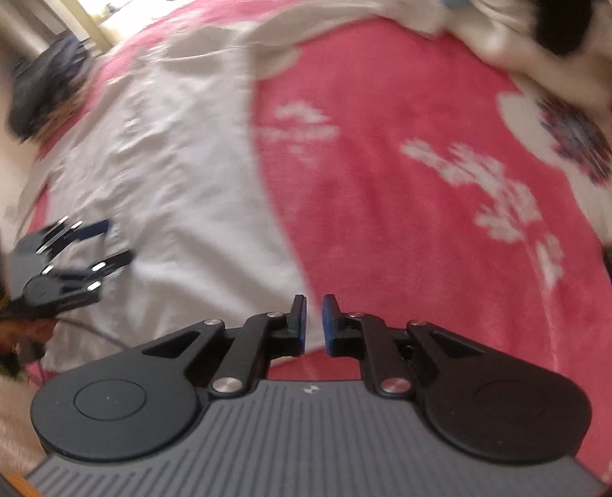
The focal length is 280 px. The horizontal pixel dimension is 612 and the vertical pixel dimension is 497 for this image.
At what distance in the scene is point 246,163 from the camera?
0.864ft

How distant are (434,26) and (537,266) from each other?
0.330 metres

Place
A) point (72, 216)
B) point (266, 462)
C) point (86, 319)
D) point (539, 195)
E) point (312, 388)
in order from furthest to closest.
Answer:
point (72, 216), point (86, 319), point (539, 195), point (312, 388), point (266, 462)

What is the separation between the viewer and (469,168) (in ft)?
0.746

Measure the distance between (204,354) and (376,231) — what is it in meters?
0.176

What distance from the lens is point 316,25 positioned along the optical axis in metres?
0.347

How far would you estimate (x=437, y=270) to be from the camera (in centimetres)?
20.2

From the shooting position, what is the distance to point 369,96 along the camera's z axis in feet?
0.930

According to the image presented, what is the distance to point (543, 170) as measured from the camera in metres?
0.210

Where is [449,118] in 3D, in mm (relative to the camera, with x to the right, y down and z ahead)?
(144, -134, 254)

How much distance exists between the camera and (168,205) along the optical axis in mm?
282

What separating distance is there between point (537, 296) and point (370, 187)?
0.172m

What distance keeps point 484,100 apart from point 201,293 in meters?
0.365

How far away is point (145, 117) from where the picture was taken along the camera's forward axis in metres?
0.378

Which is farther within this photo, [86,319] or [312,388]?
[86,319]

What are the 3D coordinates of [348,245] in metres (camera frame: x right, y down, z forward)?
(0.029, -0.001, 0.223)

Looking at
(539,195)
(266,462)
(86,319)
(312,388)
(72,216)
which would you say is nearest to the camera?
(266,462)

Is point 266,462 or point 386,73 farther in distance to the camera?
point 386,73

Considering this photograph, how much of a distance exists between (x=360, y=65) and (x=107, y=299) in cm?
42.0

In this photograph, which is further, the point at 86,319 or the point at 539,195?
the point at 86,319

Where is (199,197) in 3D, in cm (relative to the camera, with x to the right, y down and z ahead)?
(-11.3, -4.9, 27.0)

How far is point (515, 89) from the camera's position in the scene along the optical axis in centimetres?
24.8

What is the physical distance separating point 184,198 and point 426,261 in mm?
240
